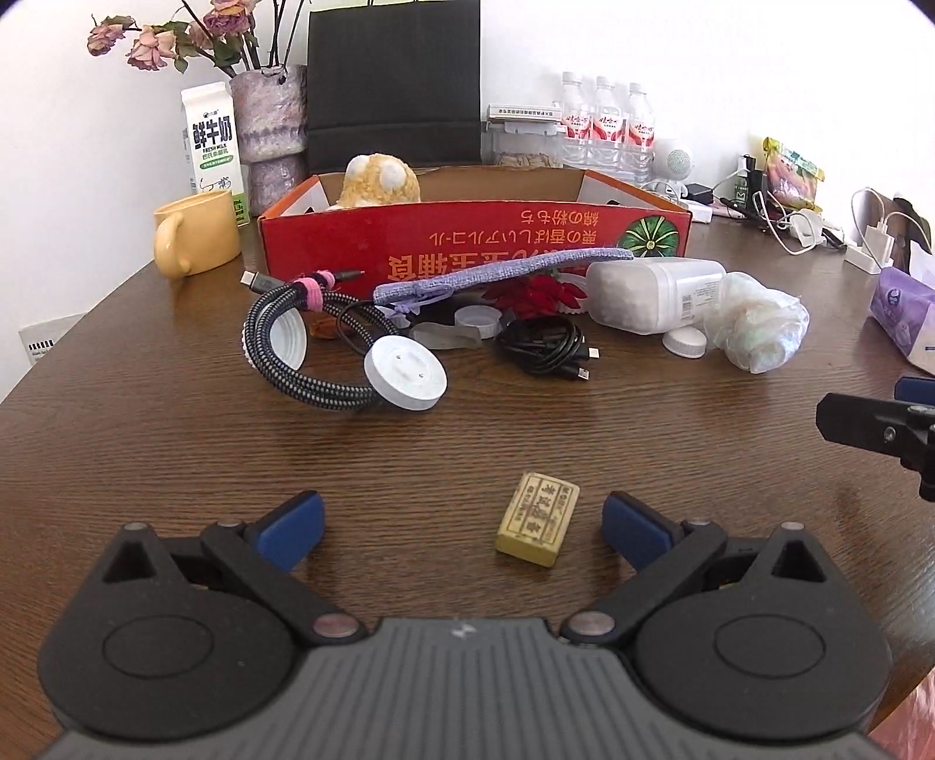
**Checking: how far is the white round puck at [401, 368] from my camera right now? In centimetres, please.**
That's 20.3 cm.

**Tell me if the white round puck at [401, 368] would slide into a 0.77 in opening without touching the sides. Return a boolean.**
False

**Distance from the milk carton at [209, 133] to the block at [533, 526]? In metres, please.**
About 0.646 m, straight-line.

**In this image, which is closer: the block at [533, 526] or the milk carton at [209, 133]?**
Going with the block.

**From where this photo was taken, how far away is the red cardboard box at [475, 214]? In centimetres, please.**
It's 28.0 cm away.

